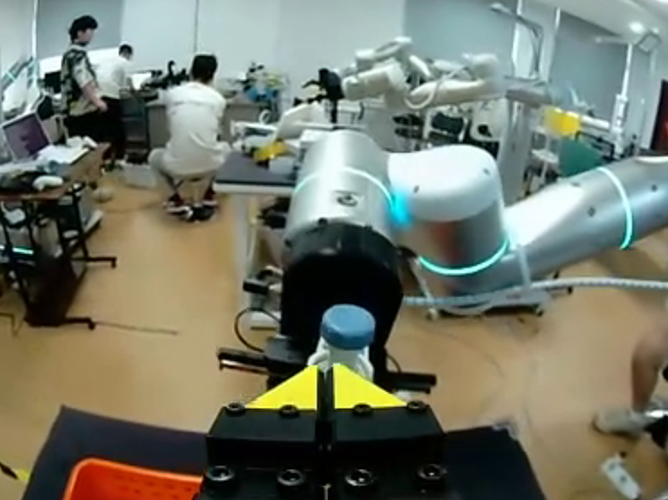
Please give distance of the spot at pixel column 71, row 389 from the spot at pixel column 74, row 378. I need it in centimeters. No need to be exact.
~6 centimeters
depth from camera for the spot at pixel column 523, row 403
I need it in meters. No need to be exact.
~1.45 meters
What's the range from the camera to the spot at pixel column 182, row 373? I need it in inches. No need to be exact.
~58 inches
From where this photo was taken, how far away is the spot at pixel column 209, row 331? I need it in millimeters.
~1725 millimeters
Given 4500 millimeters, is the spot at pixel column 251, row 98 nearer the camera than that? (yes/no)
Yes
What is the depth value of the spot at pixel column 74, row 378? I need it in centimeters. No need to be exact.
~131 centimeters
